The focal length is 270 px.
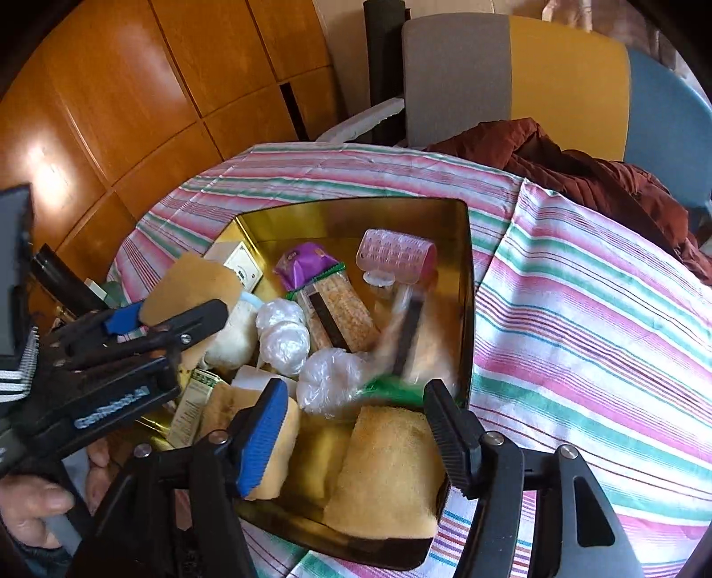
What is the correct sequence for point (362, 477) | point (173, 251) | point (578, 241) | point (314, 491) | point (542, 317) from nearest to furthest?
point (362, 477) → point (314, 491) → point (542, 317) → point (578, 241) → point (173, 251)

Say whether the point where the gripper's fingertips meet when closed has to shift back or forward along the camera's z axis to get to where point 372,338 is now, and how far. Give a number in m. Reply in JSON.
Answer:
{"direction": "forward", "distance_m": 0.071}

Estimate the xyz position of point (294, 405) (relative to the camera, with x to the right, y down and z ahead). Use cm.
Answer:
(-3.3, 5.2, 14.4)

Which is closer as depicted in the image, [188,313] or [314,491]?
[188,313]

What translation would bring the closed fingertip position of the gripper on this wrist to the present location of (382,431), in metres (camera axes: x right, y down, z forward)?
(0.013, 0.025, 0.002)

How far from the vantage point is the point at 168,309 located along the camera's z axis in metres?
0.14

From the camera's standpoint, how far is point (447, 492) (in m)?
0.10

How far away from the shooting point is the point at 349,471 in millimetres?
117

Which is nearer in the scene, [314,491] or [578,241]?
[314,491]

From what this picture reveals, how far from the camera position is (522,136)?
1.180 feet

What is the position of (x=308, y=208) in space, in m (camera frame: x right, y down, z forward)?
(-0.052, -0.115, 0.286)

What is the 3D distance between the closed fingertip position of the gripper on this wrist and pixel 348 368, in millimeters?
32

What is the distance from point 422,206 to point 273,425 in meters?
0.23

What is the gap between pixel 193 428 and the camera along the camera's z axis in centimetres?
16.8

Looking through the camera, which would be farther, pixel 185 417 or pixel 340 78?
pixel 340 78

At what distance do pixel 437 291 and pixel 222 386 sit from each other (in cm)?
18.6

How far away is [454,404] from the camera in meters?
0.09

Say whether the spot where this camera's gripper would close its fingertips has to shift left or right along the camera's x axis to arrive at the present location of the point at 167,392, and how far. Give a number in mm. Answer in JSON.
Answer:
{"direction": "left", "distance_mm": 73}

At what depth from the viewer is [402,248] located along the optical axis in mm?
224

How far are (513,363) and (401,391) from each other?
0.10 meters

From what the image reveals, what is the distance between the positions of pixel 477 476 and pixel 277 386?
82mm

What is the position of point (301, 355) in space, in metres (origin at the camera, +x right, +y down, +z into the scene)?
(-0.039, 0.032, 0.196)

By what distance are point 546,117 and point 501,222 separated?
0.64 metres

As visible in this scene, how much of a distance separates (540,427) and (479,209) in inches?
9.72

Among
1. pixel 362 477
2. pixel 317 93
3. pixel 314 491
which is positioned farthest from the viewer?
pixel 317 93

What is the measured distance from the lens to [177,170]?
2.255 ft

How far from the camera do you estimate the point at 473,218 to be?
280 mm
